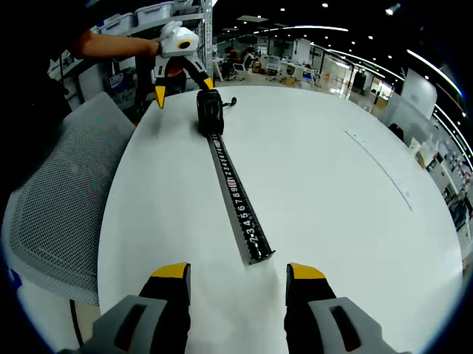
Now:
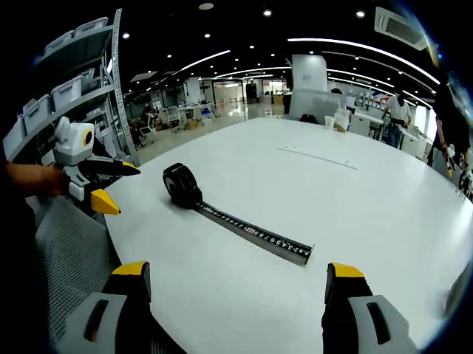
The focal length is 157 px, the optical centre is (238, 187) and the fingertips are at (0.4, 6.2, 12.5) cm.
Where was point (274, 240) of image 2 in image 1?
[242, 210]
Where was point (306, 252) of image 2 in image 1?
[261, 252]
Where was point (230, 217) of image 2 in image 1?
[228, 160]
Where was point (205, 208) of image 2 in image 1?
[215, 141]
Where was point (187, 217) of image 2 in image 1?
[195, 142]
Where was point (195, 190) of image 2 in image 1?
[217, 120]
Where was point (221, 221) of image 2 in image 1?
[216, 158]
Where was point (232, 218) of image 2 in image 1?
[228, 162]
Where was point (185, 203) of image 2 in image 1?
[203, 129]
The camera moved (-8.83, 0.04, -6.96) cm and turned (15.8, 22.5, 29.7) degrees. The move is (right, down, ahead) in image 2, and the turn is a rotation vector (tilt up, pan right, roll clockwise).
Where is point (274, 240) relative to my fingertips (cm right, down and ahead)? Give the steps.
In image 1: (242, 210)
Lens distortion: small
With the camera's turn undone = (242, 210) rotated by (-15.8, -22.5, -29.7) degrees = (203, 270)
Parallax in x = 203 - 274 = -71 px
Pixels from centre = 203 - 238 = -35 px
Depth = (focal length * move right - pixels from centre * move ahead) / parallax = (157 * (-8.83) - (-35) * (-6.96)) / (-71) = (-1386.31 - 243.6) / (-71) = -1629.91 / (-71) = 23.0 cm
Right of the camera ~ 5.6 cm
Down from the camera ~ 8.3 cm
Offset = (right, down, depth) - fingertips = (5.6, 8.3, 23.0) - (0.4, 6.2, 12.5) = (5.2, 2.1, 10.5) cm
Between the fingers? no
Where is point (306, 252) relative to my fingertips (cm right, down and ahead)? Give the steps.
In image 1: (261, 252)
Lens distortion: too large to triangulate
Depth ~ 19.4 cm
Right of the camera ~ 9.6 cm
Down from the camera ~ 9.1 cm
Offset = (right, down, depth) - fingertips = (9.6, 9.1, 19.4) - (0.4, 6.2, 12.5) = (9.2, 2.9, 6.9) cm
Between the fingers? no
